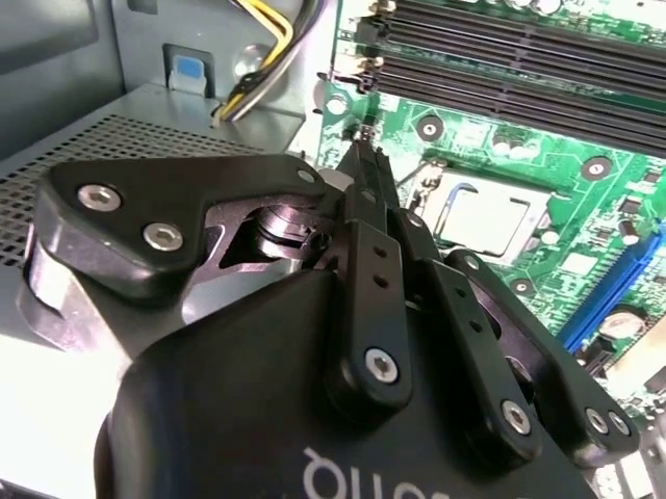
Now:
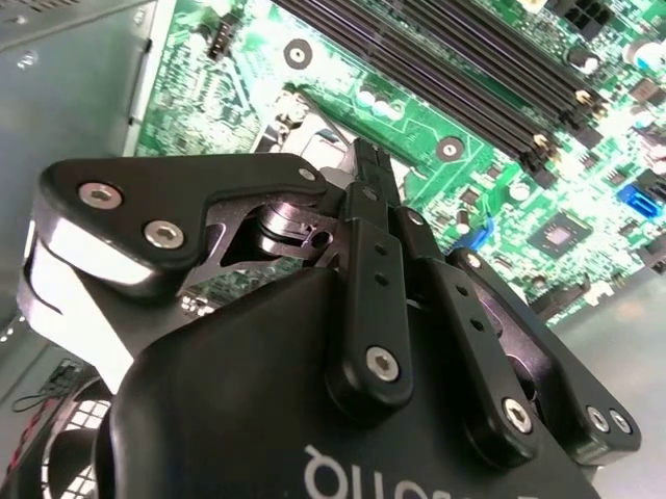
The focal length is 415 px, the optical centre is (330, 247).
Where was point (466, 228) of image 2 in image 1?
[635, 238]
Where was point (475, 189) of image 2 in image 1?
[634, 198]
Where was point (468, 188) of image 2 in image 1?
[626, 198]
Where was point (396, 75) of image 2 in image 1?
[527, 120]
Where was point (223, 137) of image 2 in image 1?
hidden
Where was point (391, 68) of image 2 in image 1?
[521, 116]
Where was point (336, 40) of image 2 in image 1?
[463, 109]
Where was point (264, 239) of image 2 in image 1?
moved
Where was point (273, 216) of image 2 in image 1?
moved
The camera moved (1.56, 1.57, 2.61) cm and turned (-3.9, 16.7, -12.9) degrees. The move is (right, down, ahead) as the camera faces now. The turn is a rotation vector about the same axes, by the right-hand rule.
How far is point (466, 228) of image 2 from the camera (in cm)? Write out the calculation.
Same point in image 1: (635, 238)
Lens distortion: small
Corrected for the turn = (635, 238) rotated by (3.9, -16.7, 12.9) degrees = (477, 259)
Disparity in y = 259 - 228 = 31 px
Pixels from centre = 259 - 247 = 12 px
Depth = (focal length * move down - pixels from centre * move ahead) / disparity = (415 * 1.57 - 12 * 2.61) / 31 = (651.55 - 31.32) / 31 = 620.23 / 31 = 20.0 cm
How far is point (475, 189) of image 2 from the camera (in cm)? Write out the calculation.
Same point in image 1: (634, 198)
Lens distortion: small
Corrected for the turn = (634, 198) rotated by (3.9, -16.7, 12.9) degrees = (484, 226)
Disparity in y = 226 - 189 = 37 px
Pixels from centre = 226 - 247 = -21 px
Depth = (focal length * move down - pixels from centre * move ahead) / disparity = (415 * 1.57 - (-21) * 2.61) / 37 = (651.55 - (-54.81)) / 37 = 706.36 / 37 = 19.1 cm
